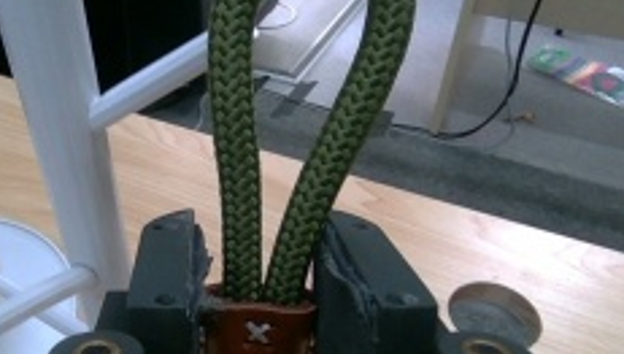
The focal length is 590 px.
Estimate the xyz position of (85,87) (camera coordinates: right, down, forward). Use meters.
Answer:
(-0.056, -0.022, 0.140)

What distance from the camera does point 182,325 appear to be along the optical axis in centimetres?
7.3

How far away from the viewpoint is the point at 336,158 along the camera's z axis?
8.6cm

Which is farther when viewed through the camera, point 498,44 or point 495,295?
point 498,44

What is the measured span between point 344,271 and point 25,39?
0.091 meters

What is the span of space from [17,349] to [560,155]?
1.532 m

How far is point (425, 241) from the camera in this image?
1.277ft

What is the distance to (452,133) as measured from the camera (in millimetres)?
1641

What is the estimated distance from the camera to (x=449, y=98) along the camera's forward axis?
166.4 centimetres

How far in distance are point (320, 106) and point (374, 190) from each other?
127.0 centimetres

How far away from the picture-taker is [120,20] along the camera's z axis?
1.335 m

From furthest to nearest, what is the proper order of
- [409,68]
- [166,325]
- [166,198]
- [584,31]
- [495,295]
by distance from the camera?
[409,68]
[584,31]
[166,198]
[495,295]
[166,325]

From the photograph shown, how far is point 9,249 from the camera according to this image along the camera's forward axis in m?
0.335

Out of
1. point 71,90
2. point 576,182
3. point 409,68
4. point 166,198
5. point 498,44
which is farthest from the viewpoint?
point 498,44

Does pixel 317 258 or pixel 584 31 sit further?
pixel 584 31

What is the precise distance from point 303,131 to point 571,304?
1253 mm

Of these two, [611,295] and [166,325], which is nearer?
[166,325]

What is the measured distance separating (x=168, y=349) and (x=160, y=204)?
33.5 cm

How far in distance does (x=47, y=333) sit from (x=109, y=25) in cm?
118.8

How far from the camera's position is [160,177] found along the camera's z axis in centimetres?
41.9

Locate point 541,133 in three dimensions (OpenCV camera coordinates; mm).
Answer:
(585, -107, 1667)

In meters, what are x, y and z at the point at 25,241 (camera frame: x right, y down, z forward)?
(-0.178, 0.040, 0.341)

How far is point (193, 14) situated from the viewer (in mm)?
1516
